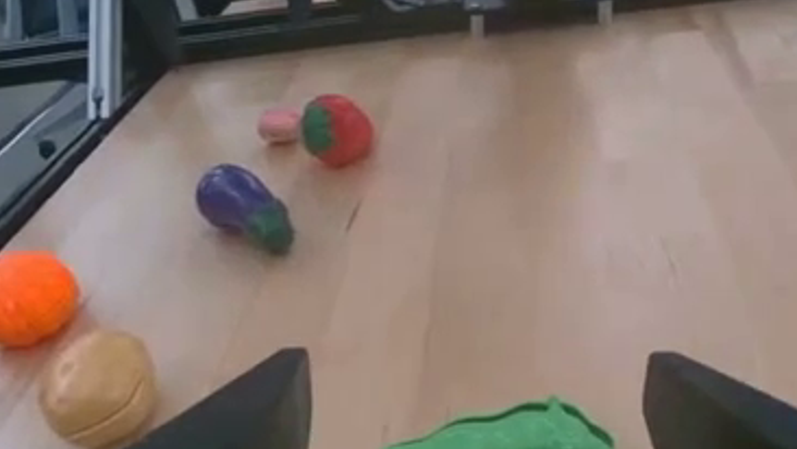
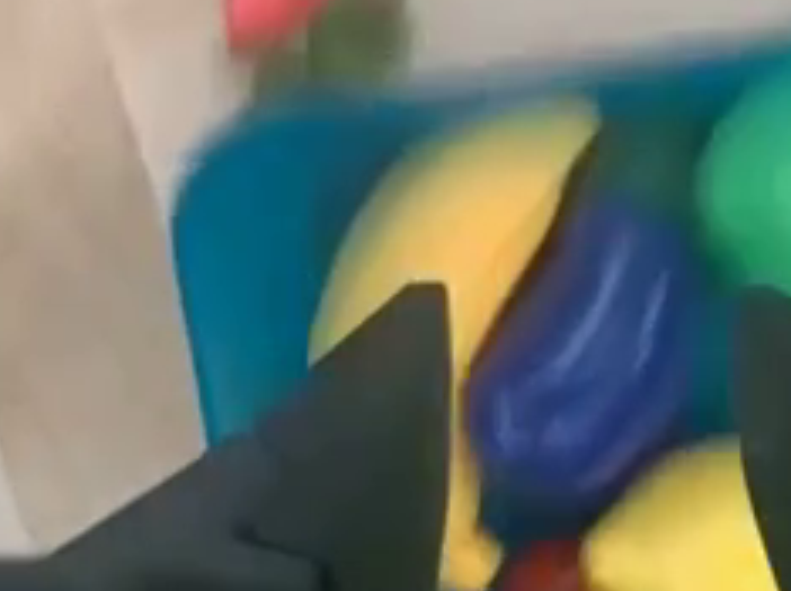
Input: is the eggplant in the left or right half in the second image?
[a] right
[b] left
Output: a
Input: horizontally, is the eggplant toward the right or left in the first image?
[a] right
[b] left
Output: b
